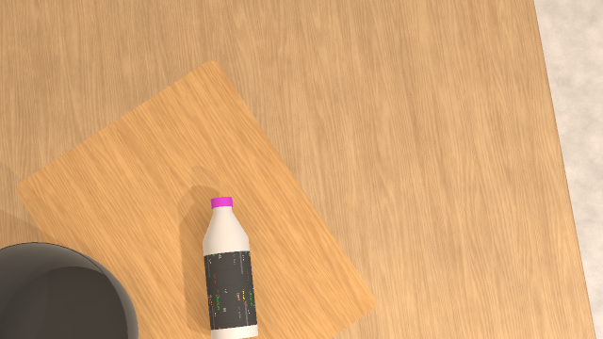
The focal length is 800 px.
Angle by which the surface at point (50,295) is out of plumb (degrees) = 90
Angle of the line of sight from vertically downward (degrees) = 9
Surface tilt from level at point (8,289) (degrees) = 76
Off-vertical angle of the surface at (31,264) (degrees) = 12
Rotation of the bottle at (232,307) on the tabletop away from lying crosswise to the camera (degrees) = 84
